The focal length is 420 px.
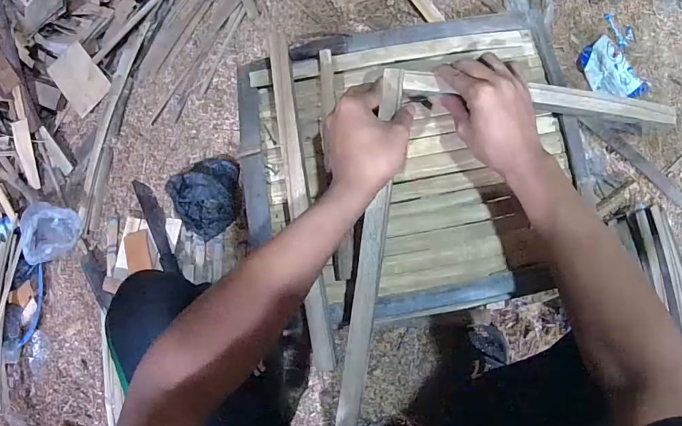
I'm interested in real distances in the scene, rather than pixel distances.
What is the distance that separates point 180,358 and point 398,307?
0.237 metres

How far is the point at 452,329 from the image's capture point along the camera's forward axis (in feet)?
2.415

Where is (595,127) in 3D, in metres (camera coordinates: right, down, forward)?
(0.525, -0.169, 0.732)

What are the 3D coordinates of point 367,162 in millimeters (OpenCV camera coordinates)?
(23, -44, 364)

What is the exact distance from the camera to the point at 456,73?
404mm

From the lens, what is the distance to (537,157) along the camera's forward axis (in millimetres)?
374

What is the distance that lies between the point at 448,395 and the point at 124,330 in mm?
548

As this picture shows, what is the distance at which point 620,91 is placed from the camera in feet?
2.449

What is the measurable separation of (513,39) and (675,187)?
57.9 cm

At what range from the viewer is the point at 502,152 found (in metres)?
0.375

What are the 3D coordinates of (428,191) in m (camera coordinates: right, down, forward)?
(0.097, -0.023, 0.458)

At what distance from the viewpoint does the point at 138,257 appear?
0.833 m

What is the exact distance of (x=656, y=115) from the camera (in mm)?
390

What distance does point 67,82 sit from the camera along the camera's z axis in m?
0.962

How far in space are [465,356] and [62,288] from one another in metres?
0.993

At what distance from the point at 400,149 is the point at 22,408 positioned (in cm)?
130.5

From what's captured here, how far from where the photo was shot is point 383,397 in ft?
2.381
